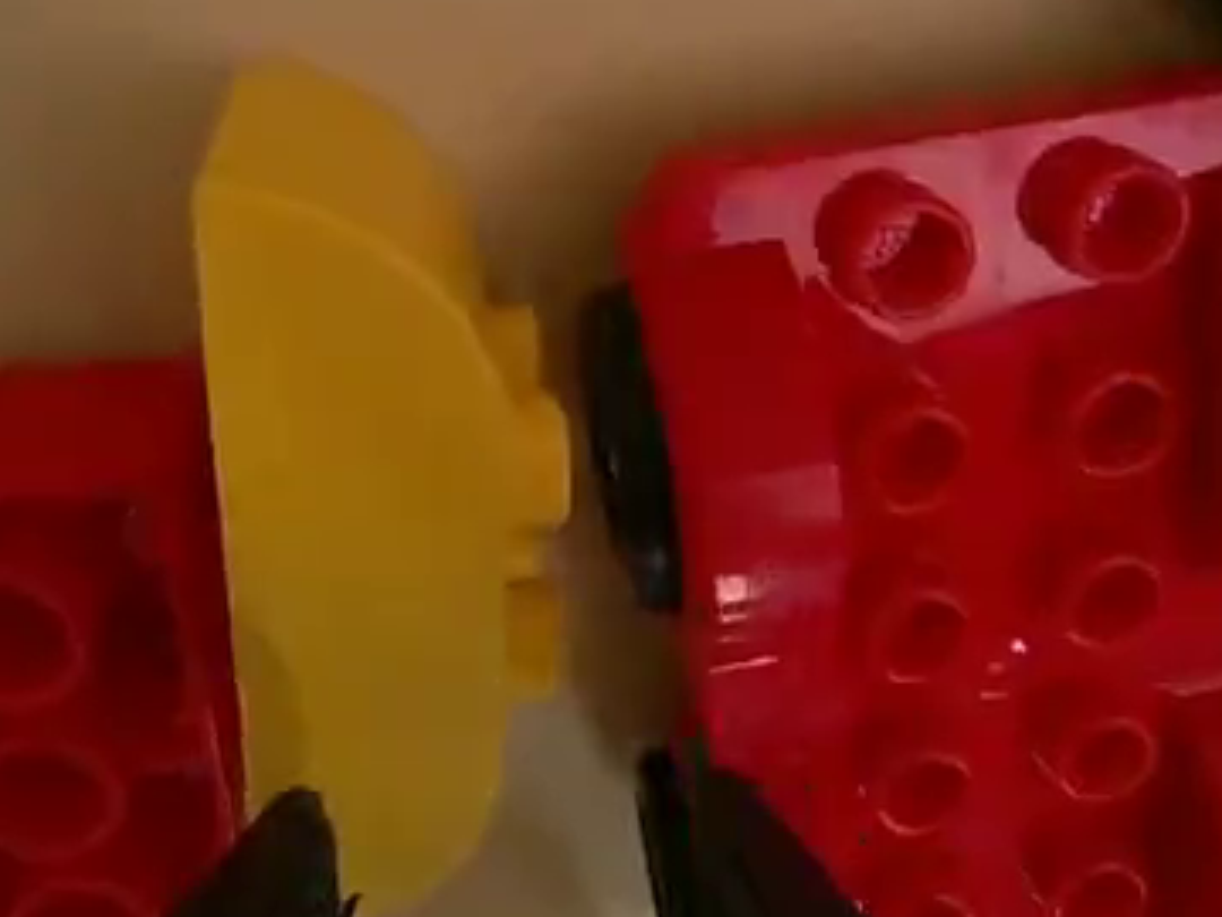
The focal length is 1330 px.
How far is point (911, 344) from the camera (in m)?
0.100
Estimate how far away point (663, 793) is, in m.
0.130
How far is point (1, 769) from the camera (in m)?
0.103
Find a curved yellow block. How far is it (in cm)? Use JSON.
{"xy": [364, 494], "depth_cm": 9.1}
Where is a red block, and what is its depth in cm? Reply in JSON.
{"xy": [18, 728], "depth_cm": 10.0}
